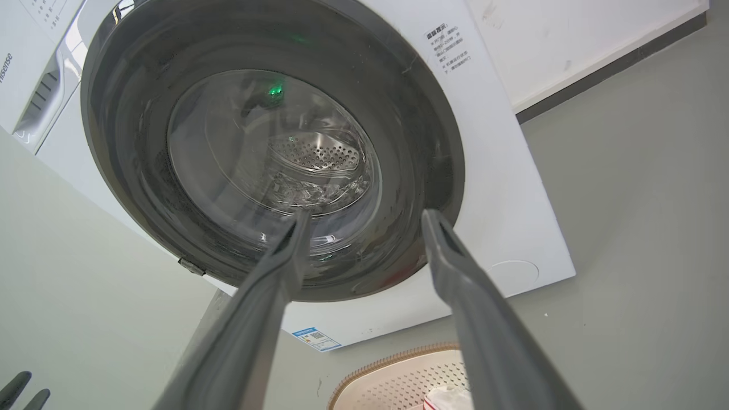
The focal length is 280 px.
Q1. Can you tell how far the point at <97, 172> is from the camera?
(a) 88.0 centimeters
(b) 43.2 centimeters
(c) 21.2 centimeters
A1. b

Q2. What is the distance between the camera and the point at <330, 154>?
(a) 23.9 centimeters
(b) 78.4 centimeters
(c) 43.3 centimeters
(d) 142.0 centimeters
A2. c

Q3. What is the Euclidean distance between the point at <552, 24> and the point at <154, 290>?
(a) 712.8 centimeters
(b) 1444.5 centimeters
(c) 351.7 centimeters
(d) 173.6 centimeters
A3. d

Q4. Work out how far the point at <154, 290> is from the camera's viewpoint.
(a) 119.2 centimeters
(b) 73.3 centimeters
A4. a

